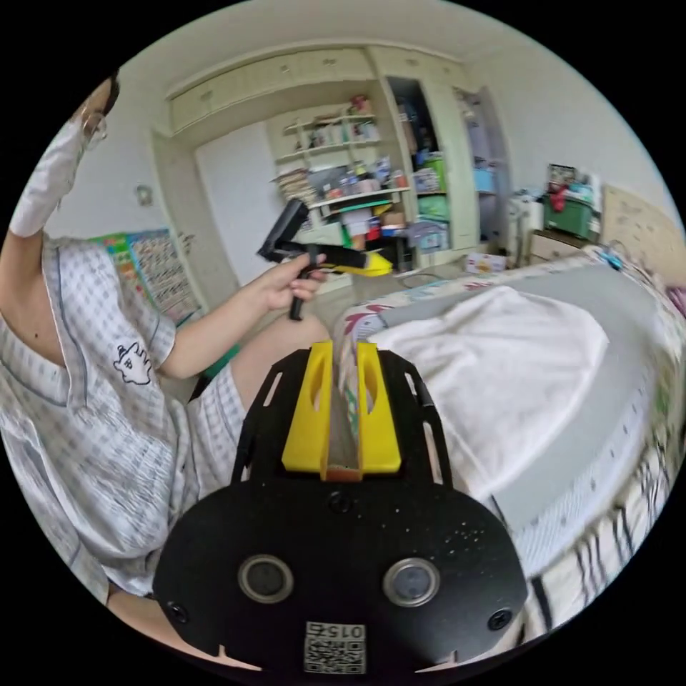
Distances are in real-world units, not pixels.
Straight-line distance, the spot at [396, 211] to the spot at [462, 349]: 2.60 m.
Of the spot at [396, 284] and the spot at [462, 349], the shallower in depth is the spot at [462, 349].
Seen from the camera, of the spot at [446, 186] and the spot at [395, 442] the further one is the spot at [446, 186].
